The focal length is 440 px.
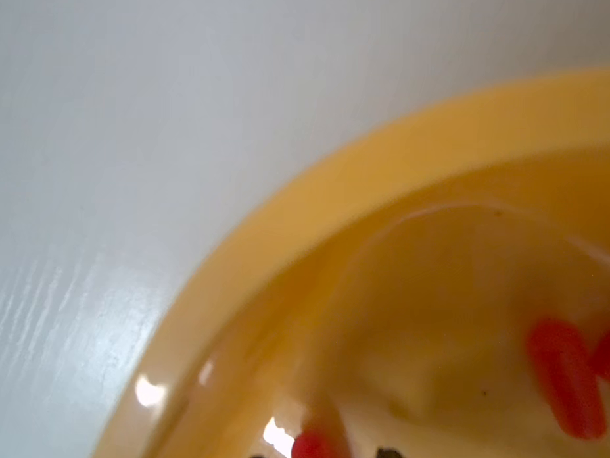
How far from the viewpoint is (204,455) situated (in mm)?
120

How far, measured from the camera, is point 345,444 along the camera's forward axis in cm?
11.1

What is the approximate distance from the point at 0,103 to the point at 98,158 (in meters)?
0.027

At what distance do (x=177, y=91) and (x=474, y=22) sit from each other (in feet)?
0.220

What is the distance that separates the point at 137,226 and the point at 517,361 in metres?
0.096

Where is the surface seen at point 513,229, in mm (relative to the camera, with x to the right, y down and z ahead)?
(46, 0, 96)

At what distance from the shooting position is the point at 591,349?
97 millimetres

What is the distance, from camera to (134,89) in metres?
0.105

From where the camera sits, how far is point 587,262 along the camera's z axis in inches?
3.74

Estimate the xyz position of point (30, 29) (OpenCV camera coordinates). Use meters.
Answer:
(-0.065, -0.044, 0.106)

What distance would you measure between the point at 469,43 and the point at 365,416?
0.084 meters

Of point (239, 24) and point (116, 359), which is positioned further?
point (116, 359)

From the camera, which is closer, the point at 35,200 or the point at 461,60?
the point at 461,60

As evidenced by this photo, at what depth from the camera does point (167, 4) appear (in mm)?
100

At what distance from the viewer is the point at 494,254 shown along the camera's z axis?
98 mm

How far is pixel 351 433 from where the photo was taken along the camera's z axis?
0.111 meters

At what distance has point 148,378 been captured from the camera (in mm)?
119

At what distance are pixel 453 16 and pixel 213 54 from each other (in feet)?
0.173

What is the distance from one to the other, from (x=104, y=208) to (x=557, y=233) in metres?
0.106

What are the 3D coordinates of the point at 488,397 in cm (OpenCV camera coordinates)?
(4.3, 3.7, 10.3)
